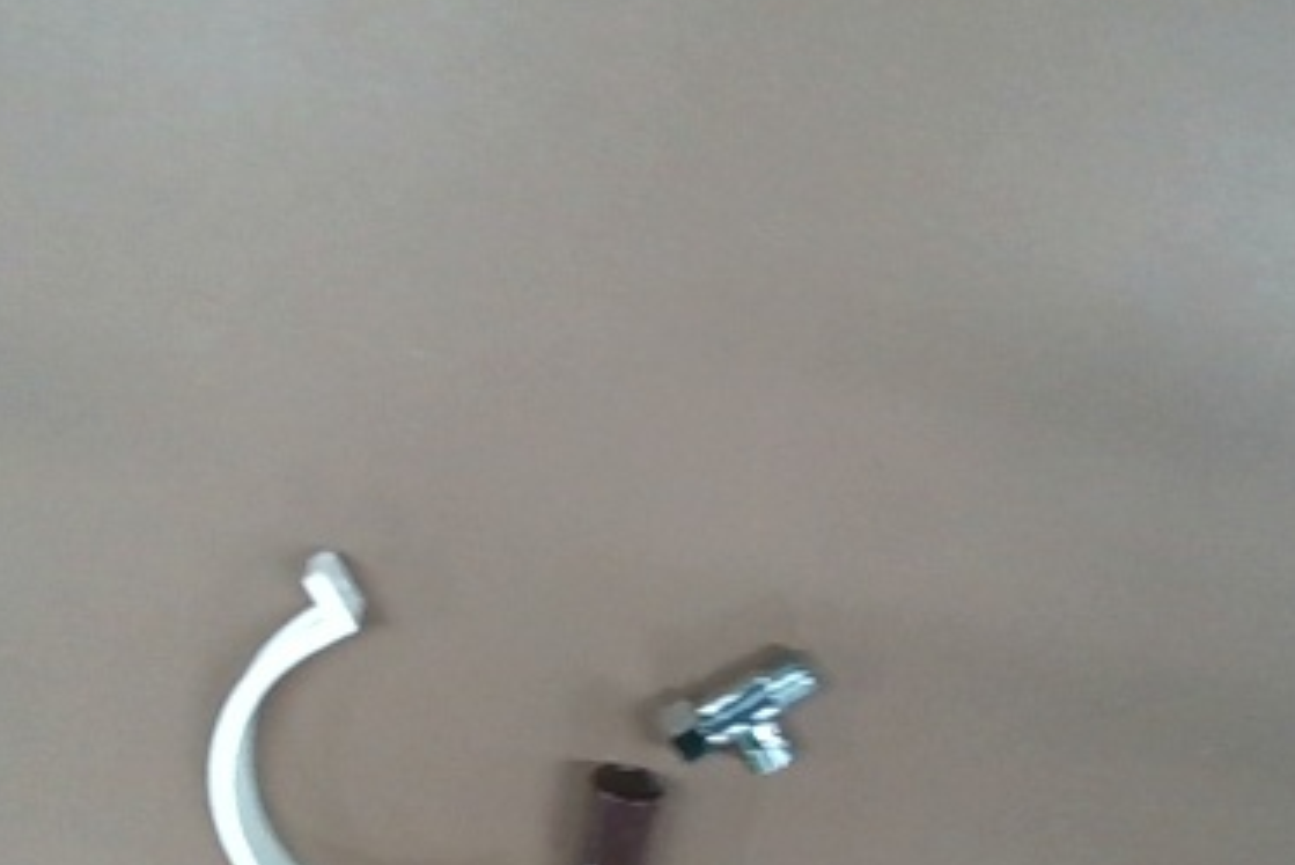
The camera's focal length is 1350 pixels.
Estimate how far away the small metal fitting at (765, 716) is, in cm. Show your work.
Physical size ≈ 5.7 cm
Edges: (686, 757), (818, 689)
Apparent size = √((818 - 686)² + (757 - 689)²) = 148 px
Depth = focal length · physical size / apparent size = 1350 · 5.7 / 148 = 52.0 cm
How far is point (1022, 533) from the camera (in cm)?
50.7
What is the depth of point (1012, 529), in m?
0.51
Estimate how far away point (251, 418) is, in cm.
49.3
